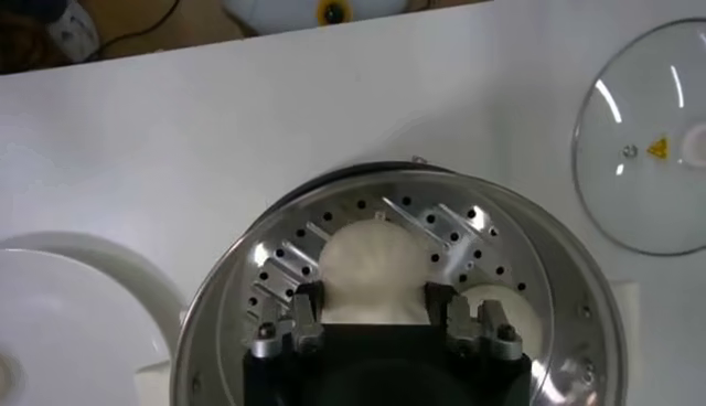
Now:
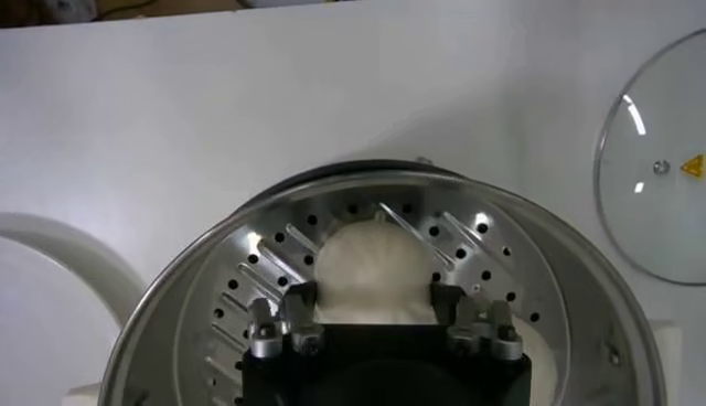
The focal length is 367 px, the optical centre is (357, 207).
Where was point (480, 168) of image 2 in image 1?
[469, 162]
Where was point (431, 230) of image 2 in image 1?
[428, 217]
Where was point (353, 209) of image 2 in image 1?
[361, 204]
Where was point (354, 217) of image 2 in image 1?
[362, 212]
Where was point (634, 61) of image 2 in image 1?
[600, 58]
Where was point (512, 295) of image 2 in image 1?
[501, 269]
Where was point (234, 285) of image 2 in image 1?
[265, 276]
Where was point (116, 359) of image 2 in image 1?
[182, 336]
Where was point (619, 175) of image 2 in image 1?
[593, 161]
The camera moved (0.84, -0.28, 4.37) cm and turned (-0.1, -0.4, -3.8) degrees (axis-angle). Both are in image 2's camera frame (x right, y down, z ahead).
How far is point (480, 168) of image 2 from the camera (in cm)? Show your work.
In image 1: (469, 162)
Lens distortion: small
Without the rotation = (469, 162) rotated by (0.1, 0.4, 3.8) degrees = (475, 169)
Parallax in x = 475 - 480 = -5 px, too small to triangulate
Estimated depth ~ 39.8 cm
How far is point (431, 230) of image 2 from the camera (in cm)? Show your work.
In image 1: (428, 217)
Lens distortion: small
Without the rotation = (428, 217) rotated by (0.1, 0.4, 3.8) degrees = (430, 221)
Parallax in y = 221 - 230 = -9 px, too small to triangulate
Estimated depth ~ 24.4 cm
